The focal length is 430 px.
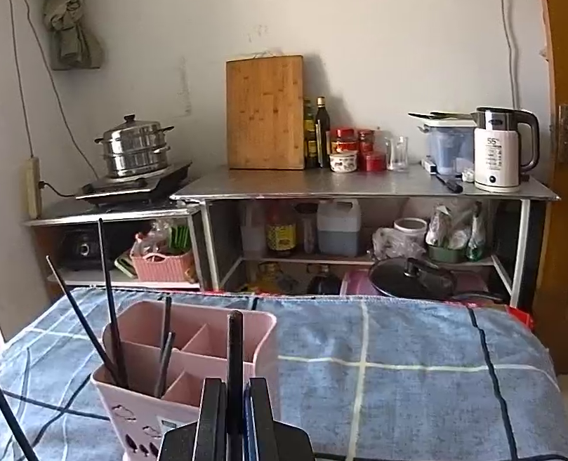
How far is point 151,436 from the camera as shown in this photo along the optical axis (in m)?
0.324

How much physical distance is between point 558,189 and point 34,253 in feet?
6.227

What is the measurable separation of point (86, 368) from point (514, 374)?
0.545 meters

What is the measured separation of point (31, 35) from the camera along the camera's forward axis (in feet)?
4.621

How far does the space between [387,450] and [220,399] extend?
0.323 meters

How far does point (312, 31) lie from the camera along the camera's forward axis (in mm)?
1533

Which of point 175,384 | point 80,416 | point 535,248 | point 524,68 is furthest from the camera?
point 524,68

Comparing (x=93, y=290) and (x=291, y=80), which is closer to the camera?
(x=93, y=290)

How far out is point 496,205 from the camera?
1519 mm

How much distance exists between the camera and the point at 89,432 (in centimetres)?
39.2

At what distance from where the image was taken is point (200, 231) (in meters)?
1.378

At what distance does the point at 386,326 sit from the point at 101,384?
383mm

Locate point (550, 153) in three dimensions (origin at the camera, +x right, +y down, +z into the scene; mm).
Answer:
(916, -287, 1261)

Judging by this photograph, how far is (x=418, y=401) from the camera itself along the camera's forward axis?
1.372 feet

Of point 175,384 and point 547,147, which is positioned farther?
point 547,147

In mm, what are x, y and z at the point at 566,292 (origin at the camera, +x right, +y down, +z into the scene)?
(1009, 179, 1280)

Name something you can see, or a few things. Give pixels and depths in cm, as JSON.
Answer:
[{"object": "pink divided utensil caddy", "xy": [133, 415], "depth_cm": 32.2}]

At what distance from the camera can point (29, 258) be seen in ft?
4.809
